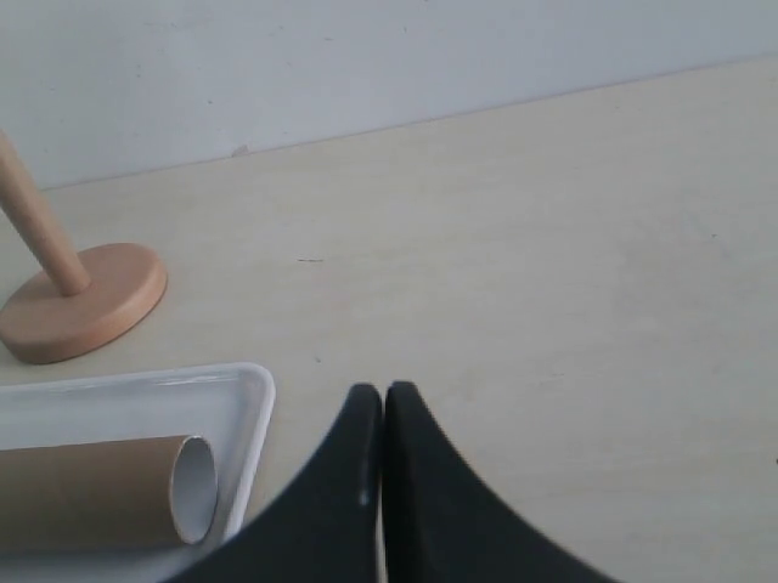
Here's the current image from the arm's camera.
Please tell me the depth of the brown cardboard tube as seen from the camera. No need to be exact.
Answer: Around 279 millimeters
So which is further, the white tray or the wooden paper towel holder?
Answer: The wooden paper towel holder
